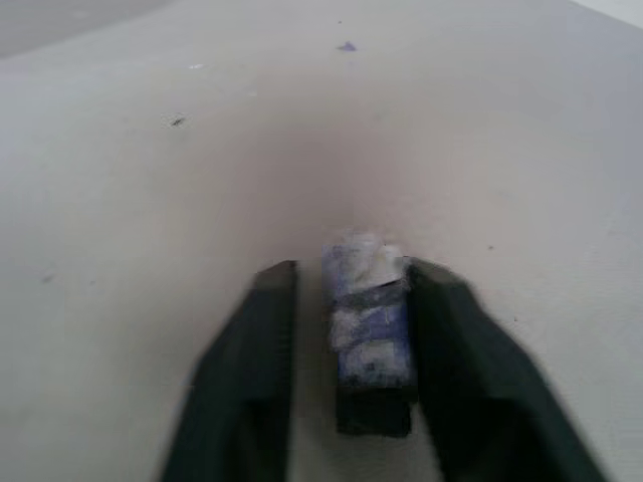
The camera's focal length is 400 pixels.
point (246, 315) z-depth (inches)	3
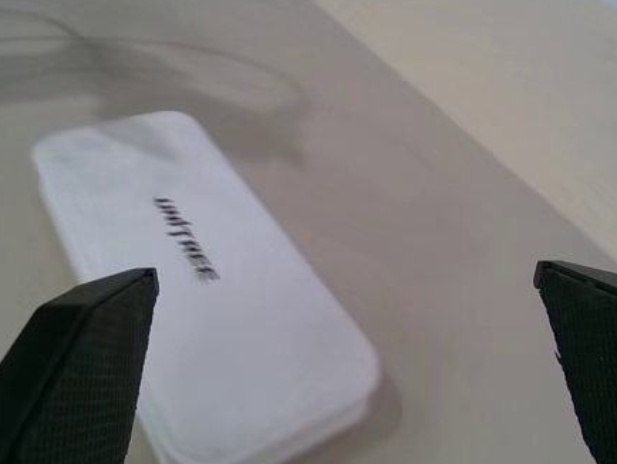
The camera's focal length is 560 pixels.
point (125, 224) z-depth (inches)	10
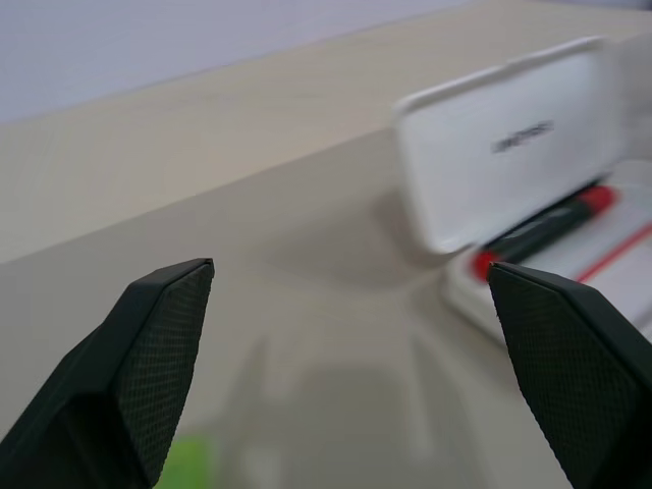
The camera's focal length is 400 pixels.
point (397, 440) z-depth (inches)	6
